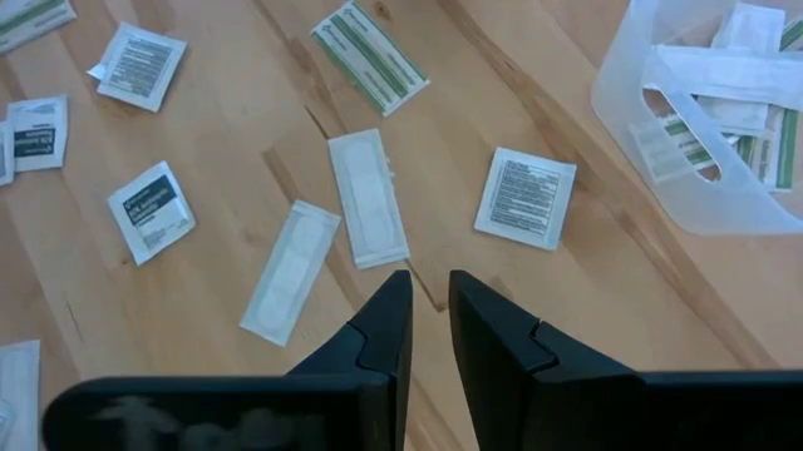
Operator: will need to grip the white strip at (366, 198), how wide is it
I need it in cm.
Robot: Looks like 4 cm.
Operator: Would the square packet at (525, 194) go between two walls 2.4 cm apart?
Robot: no
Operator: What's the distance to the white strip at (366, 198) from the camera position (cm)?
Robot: 27 cm or so.
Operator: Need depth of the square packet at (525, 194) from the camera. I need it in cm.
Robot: Close to 25 cm.
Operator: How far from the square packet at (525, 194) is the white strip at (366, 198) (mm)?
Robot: approx 100 mm
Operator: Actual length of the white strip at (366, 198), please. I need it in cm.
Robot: 9 cm end to end.
